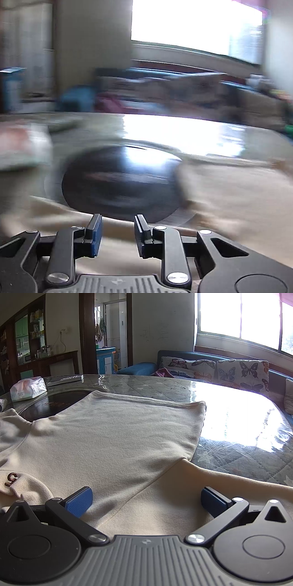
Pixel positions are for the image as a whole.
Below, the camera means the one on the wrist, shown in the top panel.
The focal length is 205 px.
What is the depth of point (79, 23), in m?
1.585
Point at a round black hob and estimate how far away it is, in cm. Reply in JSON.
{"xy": [120, 185], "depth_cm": 31.2}
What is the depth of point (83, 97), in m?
1.311
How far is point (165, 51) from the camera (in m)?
2.266
